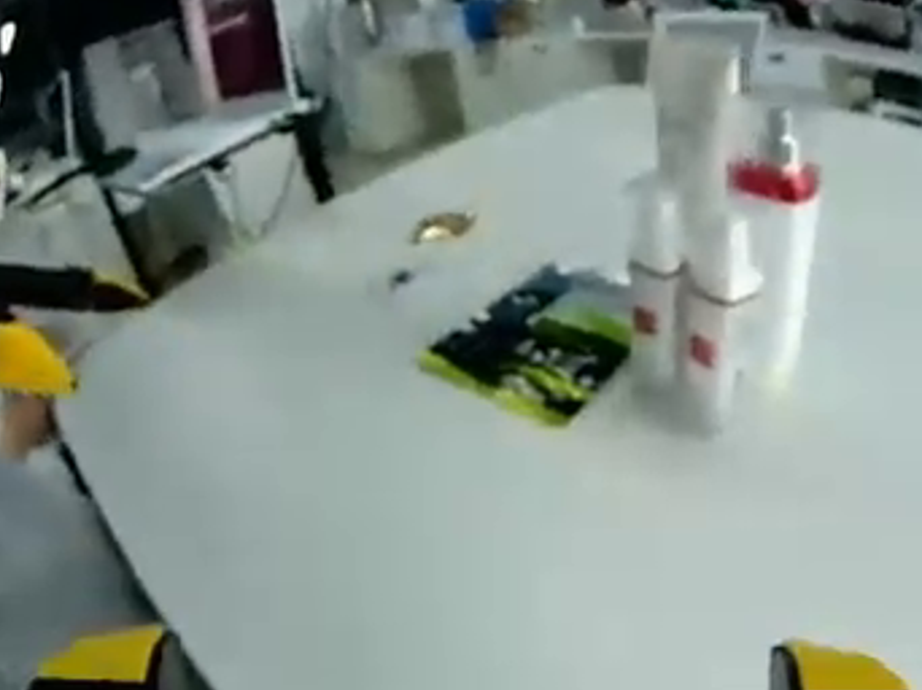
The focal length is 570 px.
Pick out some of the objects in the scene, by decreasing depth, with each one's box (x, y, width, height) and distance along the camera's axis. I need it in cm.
- green and black packet: [421, 264, 210, 162]; 35.9 cm
- white bottle: [628, 172, 54, 219]; 25.0 cm
- white bottle: [679, 213, 84, 221]; 22.7 cm
- white tube: [687, 49, 60, 172]; 22.5 cm
- white bottle: [731, 108, 91, 283]; 21.7 cm

